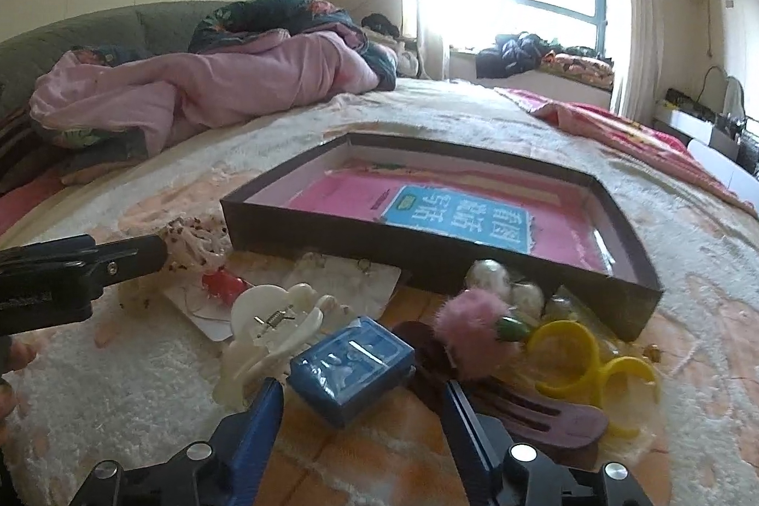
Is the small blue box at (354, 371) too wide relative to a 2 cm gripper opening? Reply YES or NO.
YES
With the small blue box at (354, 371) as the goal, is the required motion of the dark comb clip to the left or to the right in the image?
left
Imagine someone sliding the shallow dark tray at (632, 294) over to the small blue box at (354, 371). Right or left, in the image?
left
